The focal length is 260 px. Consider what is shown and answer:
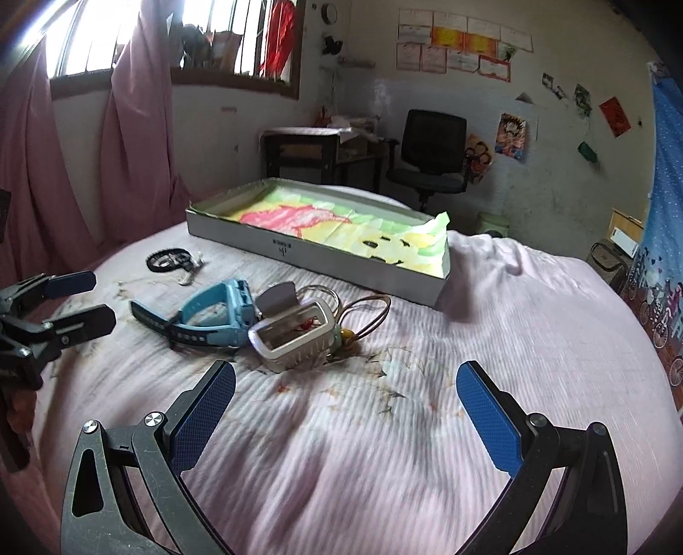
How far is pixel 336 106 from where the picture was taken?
1.689 metres

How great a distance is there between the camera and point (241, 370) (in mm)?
163

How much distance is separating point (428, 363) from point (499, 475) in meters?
0.105

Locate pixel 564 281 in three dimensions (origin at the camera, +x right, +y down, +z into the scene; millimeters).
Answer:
(446, -13, 392)

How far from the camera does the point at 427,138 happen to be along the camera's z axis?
159.2 centimetres

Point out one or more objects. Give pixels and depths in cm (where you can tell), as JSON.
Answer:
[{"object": "light blue watch", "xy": [218, 312], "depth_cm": 20.1}, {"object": "key", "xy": [171, 261], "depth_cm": 25.3}, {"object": "beige watch case", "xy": [295, 340]}, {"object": "bed", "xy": [512, 342], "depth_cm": 23.8}, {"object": "grey shallow box", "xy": [299, 252], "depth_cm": 28.2}]

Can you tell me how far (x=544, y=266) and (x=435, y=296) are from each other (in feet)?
1.289

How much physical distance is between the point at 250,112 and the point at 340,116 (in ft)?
2.562

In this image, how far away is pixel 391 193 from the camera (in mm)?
2111

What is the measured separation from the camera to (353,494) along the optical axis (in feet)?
0.345

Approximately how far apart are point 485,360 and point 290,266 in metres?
0.228

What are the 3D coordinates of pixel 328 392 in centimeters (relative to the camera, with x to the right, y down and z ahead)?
(-1.0, 6.9, 16.3)

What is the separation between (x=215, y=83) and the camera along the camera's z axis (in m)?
0.696

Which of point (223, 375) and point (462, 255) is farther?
point (462, 255)

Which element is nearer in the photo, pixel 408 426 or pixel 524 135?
pixel 408 426

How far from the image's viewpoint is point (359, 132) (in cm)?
114.9

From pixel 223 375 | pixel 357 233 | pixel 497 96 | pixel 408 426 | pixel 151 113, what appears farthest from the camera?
pixel 497 96

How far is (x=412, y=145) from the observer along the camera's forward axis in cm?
165.6
